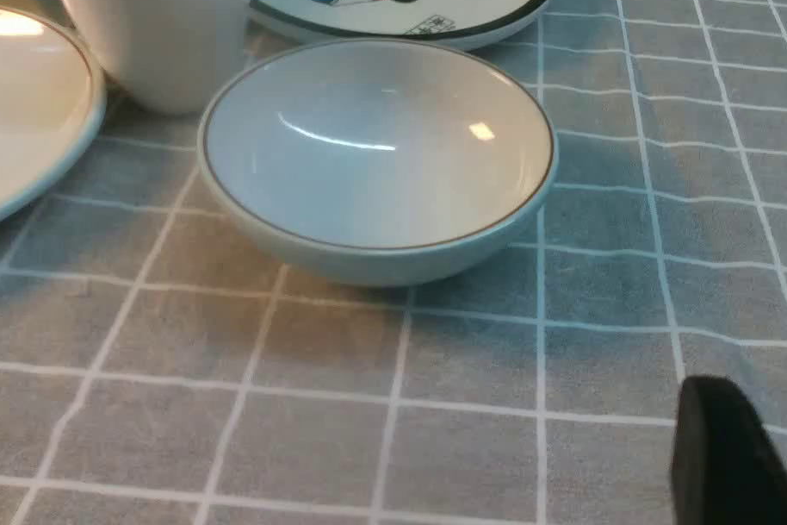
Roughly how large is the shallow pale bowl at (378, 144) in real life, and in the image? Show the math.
Physical size ≈ 12.0 cm
Edges: (199, 162), (557, 162)
Size in pixels = 557 - 199 = 358 px
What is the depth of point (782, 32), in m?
0.450
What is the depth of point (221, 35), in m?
0.325
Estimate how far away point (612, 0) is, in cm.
45.9
